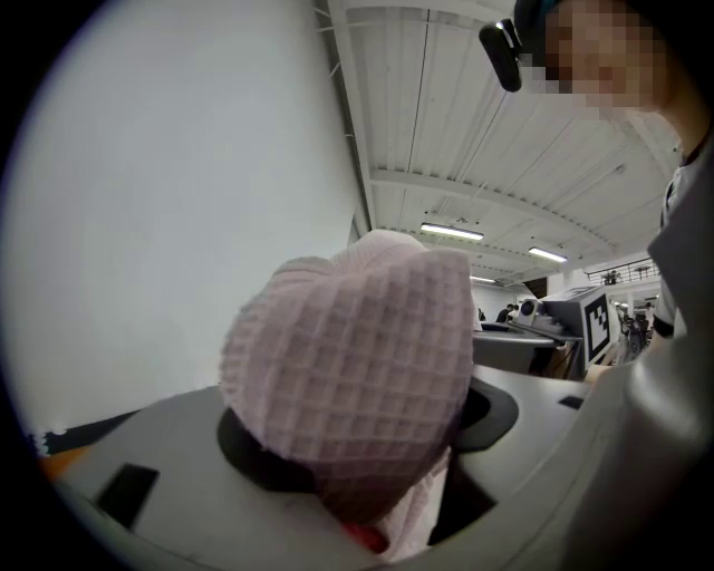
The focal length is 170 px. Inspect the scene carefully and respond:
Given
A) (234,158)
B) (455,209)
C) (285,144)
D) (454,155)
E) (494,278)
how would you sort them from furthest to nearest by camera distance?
1. (494,278)
2. (455,209)
3. (454,155)
4. (285,144)
5. (234,158)

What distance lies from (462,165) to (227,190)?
2569 mm

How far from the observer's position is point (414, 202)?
2.822 m

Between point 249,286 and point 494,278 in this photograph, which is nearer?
point 249,286

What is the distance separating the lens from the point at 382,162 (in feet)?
6.767

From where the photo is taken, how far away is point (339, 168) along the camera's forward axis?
1674mm

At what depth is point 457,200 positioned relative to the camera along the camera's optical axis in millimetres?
2469

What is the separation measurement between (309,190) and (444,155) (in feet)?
5.867

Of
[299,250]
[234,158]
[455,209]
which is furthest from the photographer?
[455,209]

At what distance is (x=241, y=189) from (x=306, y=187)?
61.8cm

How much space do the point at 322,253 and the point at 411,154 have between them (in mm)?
1730

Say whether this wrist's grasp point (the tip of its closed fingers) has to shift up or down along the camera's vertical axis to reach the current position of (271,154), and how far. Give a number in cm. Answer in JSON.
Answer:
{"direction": "up", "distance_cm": 77.1}

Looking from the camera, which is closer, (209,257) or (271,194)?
(209,257)

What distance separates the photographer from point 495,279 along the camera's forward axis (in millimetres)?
3804

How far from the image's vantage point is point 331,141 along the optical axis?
1317 millimetres

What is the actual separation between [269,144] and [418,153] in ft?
6.174

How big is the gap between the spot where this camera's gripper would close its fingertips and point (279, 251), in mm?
1096

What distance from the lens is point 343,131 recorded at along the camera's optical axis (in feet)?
4.823

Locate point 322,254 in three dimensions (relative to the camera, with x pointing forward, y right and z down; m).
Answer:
(1.725, -0.421, -0.299)

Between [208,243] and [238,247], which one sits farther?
[238,247]

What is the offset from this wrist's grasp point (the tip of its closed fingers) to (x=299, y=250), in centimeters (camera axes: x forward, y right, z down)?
(115.6, -50.9, -31.3)

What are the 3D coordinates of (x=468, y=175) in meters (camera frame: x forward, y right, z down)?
(1.921, 1.494, -1.535)

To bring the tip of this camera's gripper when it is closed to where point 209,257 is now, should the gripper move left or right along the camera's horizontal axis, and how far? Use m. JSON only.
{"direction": "left", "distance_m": 0.648}

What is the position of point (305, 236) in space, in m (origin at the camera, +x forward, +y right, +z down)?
(1.302, -0.471, -0.377)

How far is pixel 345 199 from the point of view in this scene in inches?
81.16

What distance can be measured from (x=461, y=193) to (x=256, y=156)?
99.39 inches

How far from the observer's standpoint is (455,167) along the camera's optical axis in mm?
1861
